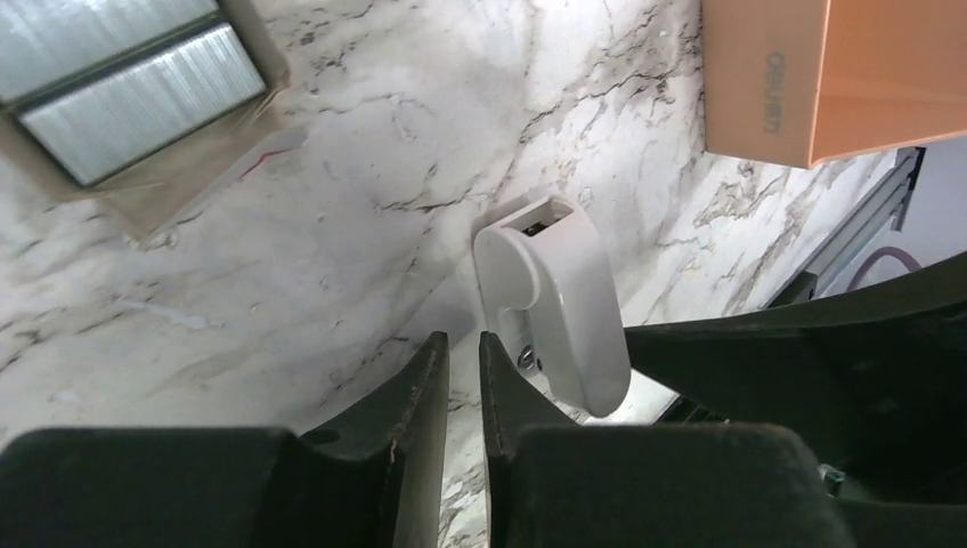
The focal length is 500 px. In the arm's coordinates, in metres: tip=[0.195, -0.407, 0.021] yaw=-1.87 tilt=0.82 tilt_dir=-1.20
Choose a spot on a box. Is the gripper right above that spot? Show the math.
Box: pixel (837, 79)
Where the gripper would land: (449, 333)
Gap right in the image ≈ 0.189 m
Gap up in the image ≈ 0.074 m
Image right, in the arm's axes = (cos(yaw), sin(yaw)) = (cos(-1.87), sin(-1.87)) = (-0.295, -0.956)
Image up, in the arm's axes = (-sin(yaw), cos(yaw)) = (0.956, -0.295)
Move = gap right × image right + gap up × image up = 0.189 × (-0.295, -0.956) + 0.074 × (0.956, -0.295) = (0.015, -0.203) m
Goal = tip + move = (0.195, -0.407) + (0.015, -0.203) = (0.210, -0.610) m
Length of the move = √(0.015² + (-0.203)²) = 0.204 m
Lined up (within 0.02 m)? 0.204 ≥ 0.02, so no
